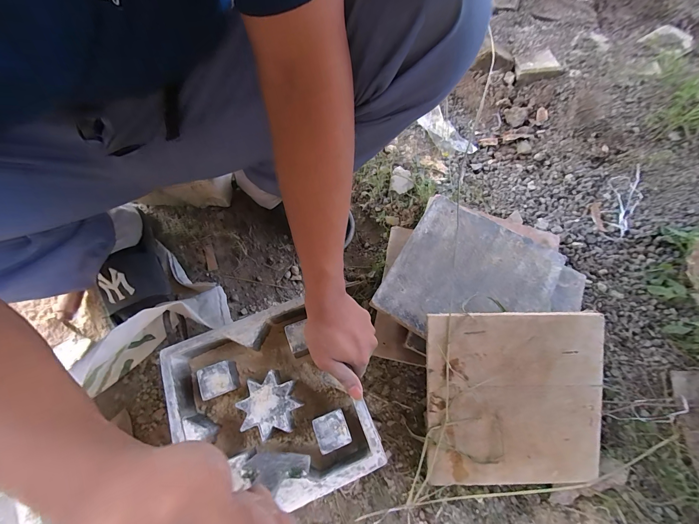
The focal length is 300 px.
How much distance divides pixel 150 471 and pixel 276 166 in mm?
251

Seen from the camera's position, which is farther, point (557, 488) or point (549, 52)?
point (549, 52)

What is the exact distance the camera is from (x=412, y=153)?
67.2cm

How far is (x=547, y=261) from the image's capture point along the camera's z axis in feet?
1.67

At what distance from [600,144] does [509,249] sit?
0.40m

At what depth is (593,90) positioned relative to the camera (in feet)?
2.31

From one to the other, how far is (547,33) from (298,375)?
3.512 ft

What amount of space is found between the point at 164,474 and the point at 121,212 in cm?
54.8

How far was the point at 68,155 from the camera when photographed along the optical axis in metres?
0.35

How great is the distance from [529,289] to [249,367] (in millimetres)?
458

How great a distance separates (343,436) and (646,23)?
1.31 m

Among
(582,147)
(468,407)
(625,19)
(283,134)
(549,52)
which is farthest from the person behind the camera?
(625,19)

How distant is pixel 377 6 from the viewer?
23.1 centimetres

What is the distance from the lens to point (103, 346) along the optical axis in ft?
1.24

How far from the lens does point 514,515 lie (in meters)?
0.43

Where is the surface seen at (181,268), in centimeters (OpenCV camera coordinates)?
(-32.4, 1.2, 57.1)

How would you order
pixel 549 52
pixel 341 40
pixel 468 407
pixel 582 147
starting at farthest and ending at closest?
pixel 549 52, pixel 582 147, pixel 468 407, pixel 341 40

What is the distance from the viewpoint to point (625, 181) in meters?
0.62

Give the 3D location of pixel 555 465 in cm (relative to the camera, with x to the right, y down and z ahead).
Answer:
(29.5, 29.2, 42.3)

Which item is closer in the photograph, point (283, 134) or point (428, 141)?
point (283, 134)

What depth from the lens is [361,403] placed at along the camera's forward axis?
363 millimetres

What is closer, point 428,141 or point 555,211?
point 555,211

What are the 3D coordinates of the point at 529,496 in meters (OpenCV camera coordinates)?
(0.269, 0.352, 0.443)
